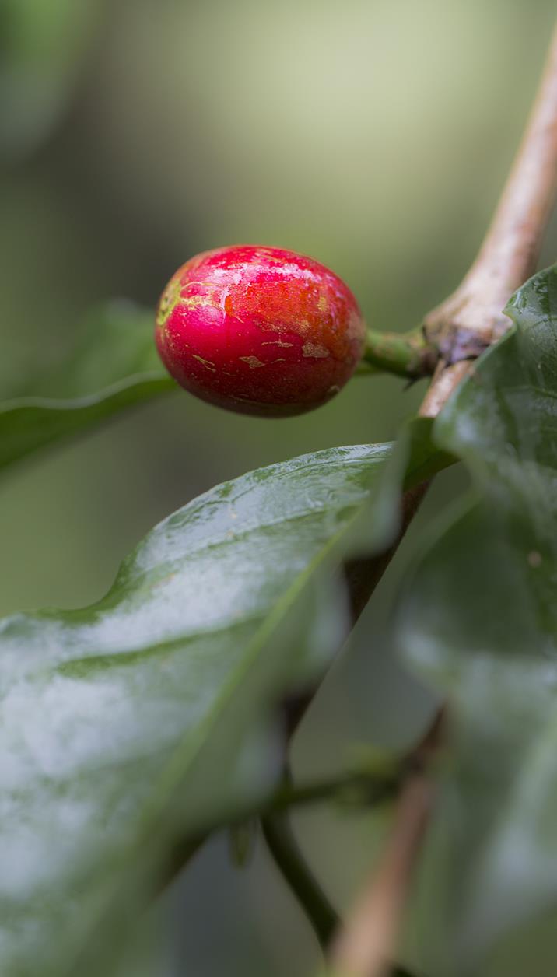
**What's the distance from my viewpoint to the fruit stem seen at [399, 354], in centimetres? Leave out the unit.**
12.4

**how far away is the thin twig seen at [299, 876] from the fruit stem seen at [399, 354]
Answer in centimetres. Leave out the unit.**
4.6

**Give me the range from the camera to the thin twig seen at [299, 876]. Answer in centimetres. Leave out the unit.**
10.0

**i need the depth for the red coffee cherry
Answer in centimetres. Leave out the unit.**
11.0

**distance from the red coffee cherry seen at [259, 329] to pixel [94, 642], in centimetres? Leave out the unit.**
2.8

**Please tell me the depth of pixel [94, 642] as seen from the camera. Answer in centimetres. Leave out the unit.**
9.7

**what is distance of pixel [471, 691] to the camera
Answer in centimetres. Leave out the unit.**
8.3

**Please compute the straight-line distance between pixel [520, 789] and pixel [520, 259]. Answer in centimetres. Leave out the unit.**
6.5

